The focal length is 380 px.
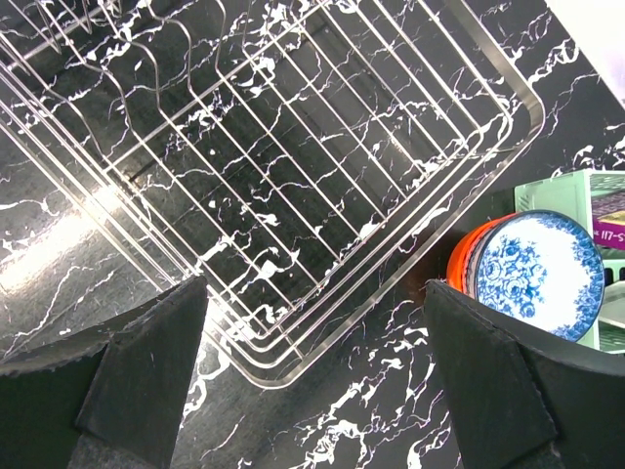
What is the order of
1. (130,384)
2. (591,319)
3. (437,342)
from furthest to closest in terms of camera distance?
(591,319) > (437,342) > (130,384)

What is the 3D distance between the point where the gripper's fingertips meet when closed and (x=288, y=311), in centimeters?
22.4

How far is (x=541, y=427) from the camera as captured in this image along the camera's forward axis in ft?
0.234

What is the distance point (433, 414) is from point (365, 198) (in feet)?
0.761

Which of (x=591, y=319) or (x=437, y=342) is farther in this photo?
(x=591, y=319)

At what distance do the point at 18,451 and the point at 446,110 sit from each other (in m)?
0.432

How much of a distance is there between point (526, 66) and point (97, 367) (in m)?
0.509

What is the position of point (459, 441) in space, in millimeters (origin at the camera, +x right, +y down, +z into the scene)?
(43, 61, 113)

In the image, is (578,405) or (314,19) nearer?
(578,405)

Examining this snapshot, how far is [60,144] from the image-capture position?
33.2cm

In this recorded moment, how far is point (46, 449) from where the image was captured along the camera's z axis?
6.5 cm

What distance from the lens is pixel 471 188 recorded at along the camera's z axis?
0.412 meters

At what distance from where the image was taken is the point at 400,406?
1.259 ft

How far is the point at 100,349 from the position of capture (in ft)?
0.268

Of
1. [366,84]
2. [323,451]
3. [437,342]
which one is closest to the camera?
[437,342]

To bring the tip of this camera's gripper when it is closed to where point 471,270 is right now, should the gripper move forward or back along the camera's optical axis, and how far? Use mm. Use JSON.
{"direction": "forward", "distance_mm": 168}

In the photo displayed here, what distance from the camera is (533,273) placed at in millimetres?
356

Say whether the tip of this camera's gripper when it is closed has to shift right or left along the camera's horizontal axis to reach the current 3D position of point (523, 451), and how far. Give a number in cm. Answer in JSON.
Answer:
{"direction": "right", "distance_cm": 4.5}

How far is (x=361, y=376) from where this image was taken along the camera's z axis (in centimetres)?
37.7

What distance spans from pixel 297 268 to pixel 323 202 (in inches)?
2.72

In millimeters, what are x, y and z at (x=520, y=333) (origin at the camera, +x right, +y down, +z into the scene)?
(49, 23, 90)

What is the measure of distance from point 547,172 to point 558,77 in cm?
11.4

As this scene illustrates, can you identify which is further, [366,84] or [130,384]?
[366,84]

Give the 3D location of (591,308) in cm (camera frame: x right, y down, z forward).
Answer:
(23.3, 5.9, 32.1)

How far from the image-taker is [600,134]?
0.450 meters

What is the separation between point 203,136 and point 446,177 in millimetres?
251

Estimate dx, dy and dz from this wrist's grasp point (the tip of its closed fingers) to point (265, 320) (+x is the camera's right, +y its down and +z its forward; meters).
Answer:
(-0.047, 0.058, 0.212)
